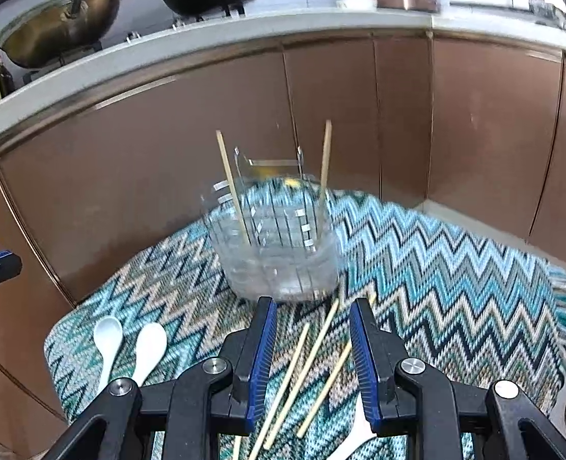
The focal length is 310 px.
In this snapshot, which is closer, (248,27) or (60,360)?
(60,360)

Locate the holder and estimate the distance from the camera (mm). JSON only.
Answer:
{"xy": [275, 246], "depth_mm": 326}

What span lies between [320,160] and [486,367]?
1.924 ft

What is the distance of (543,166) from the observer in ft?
2.257

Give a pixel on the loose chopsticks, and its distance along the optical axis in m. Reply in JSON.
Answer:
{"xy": [296, 386], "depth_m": 0.284}

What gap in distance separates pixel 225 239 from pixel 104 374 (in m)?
0.231

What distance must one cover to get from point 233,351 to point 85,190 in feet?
1.562

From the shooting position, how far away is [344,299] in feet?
1.202

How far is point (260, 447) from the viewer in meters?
0.234

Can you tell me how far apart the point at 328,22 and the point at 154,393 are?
70.9cm

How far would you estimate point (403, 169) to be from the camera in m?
0.974

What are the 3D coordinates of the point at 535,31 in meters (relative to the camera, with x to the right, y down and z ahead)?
(0.666, -0.544, 0.507)

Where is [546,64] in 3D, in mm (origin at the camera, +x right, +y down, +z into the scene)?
(705, -456, 536)

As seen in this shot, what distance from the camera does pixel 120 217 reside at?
49.4 centimetres

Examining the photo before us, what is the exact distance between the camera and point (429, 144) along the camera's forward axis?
40.26 inches

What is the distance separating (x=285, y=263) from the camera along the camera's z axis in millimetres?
337

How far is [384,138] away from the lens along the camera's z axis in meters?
0.848

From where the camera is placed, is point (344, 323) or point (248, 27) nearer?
point (344, 323)

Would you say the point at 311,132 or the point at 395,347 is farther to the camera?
the point at 311,132
